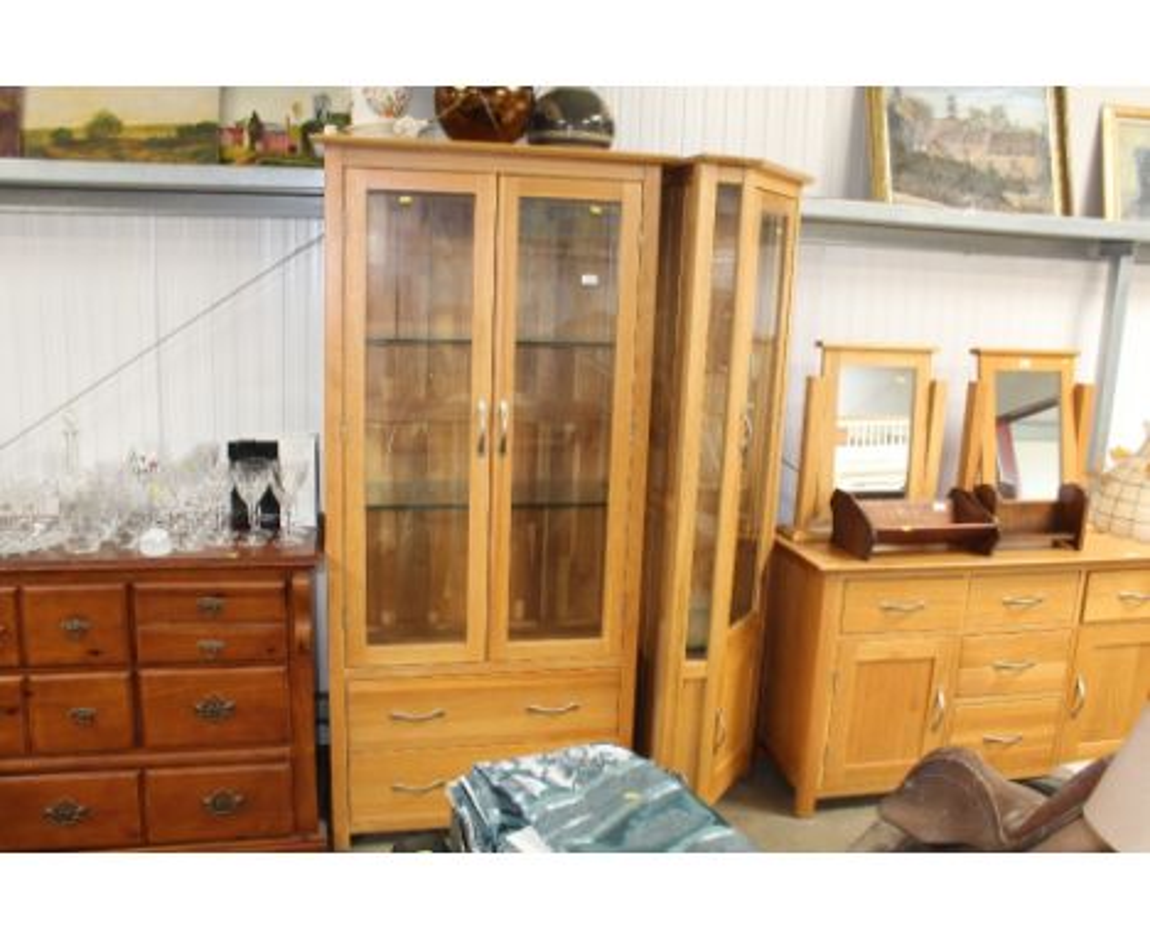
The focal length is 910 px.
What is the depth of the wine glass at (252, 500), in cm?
238.9
